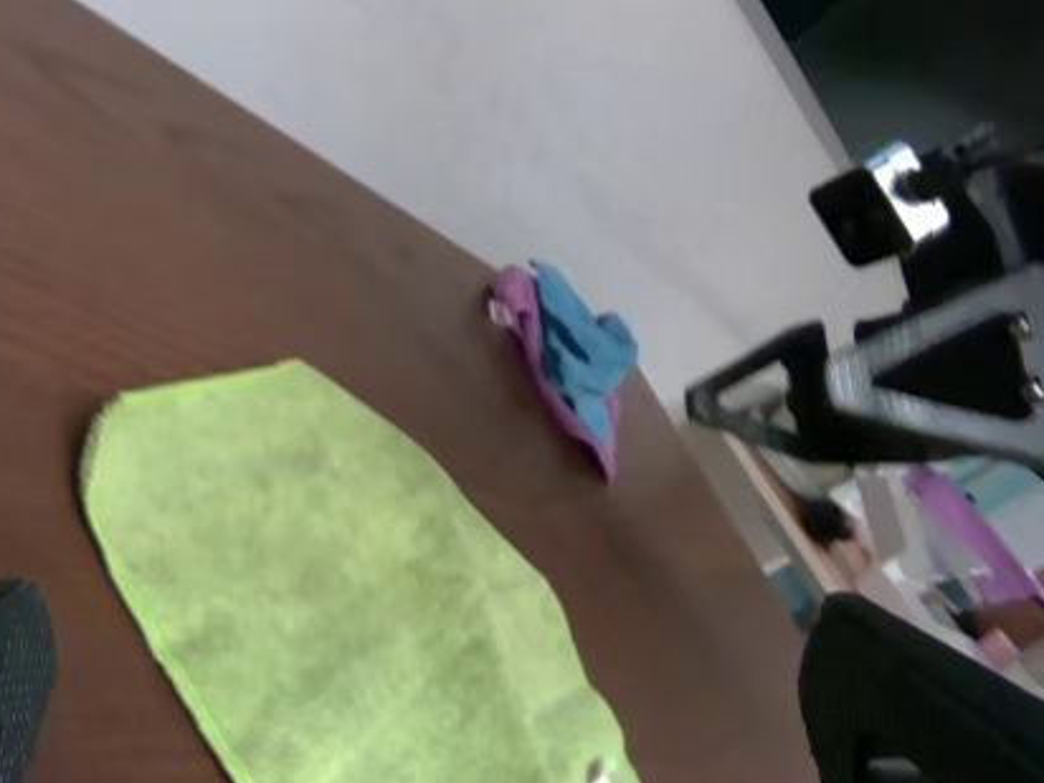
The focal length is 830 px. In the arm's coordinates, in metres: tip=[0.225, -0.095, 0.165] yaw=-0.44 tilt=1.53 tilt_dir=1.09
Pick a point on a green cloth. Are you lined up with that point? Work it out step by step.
Green cloth: pixel (350, 622)
Where the gripper would land if lowered straight down: below the image
Gap right in the image: about 0.128 m
Gap up in the image: about 0.188 m
Image right, in the arm's axes = (cos(yaw), sin(yaw)) = (cos(-0.44), sin(-0.44)) = (0.905, -0.426)
Image up, in the arm's axes = (-sin(yaw), cos(yaw)) = (0.426, 0.905)
Move = gap right * image right + gap up * image up = 0.128 * (0.905, -0.426) + 0.188 * (0.426, 0.905) = (0.196, 0.116) m
Goal = tip + move = (0.225, -0.095) + (0.196, 0.116) = (0.421, 0.021) m
Distance to move = sqrt(0.196^2 + 0.116^2) = 0.228 m
Lined up (within 0.02 m)? 0.228 >= 0.02, so no
